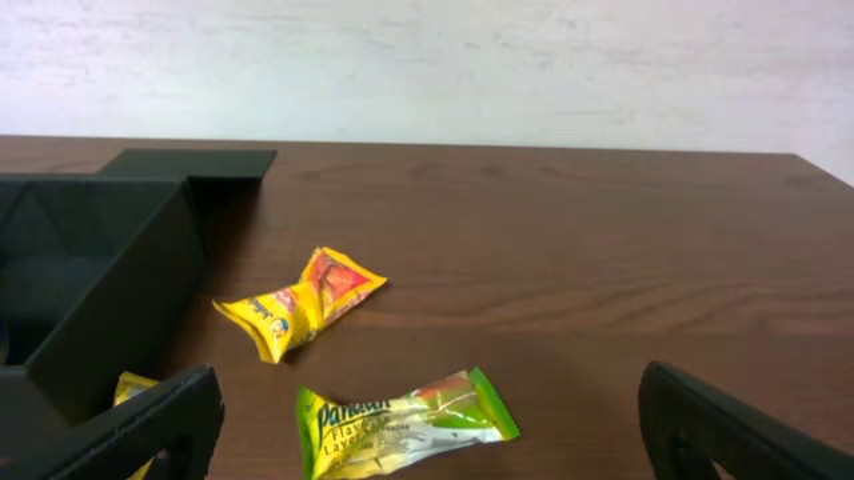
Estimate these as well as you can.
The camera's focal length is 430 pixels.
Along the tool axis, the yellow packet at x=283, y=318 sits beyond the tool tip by 16.7 centimeters.
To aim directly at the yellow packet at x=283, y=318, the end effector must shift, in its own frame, down.
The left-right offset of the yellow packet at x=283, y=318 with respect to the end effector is 9.4 centimeters to the left.
